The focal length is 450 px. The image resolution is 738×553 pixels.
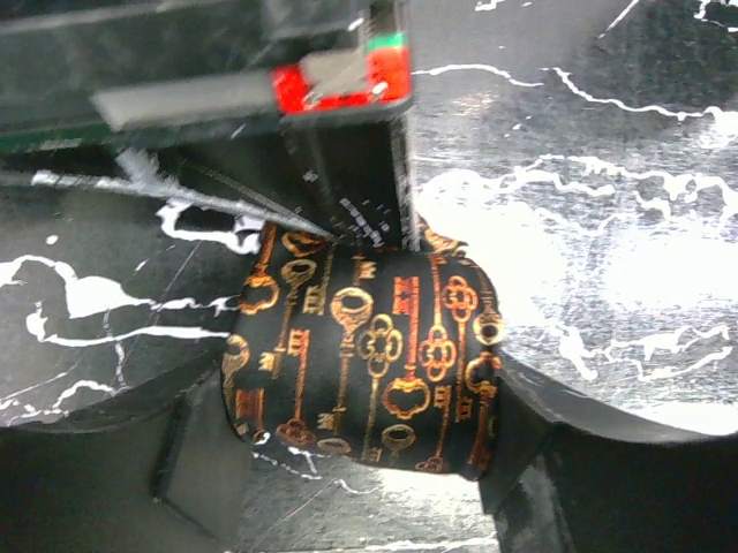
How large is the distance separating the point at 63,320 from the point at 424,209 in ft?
0.427

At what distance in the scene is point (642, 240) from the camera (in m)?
0.181

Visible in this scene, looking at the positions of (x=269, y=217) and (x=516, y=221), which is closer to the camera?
(x=269, y=217)

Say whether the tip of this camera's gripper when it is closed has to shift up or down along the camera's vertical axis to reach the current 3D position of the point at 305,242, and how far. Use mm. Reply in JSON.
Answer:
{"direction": "up", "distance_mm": 30}

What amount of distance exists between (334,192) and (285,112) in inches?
1.93

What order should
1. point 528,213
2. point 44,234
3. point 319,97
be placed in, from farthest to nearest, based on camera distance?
1. point 528,213
2. point 44,234
3. point 319,97

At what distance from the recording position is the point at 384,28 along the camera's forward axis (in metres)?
0.064

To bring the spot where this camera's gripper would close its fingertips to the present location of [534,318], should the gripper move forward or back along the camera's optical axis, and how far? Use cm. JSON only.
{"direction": "forward", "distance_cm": 2.4}

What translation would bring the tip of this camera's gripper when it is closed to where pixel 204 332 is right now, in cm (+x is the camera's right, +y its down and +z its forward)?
(-5.6, -0.1, 0.6)

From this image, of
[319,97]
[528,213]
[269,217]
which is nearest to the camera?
[319,97]

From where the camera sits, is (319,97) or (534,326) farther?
(534,326)

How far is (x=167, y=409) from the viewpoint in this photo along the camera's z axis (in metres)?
0.077

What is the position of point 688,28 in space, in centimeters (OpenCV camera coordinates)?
(13.2, -10.5, 18.5)

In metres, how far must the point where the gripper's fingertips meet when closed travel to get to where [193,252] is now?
0.066

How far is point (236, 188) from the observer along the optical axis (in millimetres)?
116

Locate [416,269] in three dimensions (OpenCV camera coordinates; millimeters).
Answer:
(12, -3, 120)

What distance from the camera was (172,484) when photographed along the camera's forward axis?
0.074 metres

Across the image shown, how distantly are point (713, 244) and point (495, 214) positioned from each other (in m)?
0.097

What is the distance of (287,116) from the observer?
0.228ft

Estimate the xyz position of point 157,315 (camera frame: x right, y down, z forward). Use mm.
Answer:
(-73, 12, 153)

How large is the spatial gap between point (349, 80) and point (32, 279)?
14.0cm

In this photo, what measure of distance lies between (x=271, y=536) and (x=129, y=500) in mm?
114

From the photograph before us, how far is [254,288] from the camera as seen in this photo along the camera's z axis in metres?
0.120

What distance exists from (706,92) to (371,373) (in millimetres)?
189

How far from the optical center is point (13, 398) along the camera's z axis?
0.146 metres

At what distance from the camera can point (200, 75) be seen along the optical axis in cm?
6.3

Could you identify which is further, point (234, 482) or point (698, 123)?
point (698, 123)
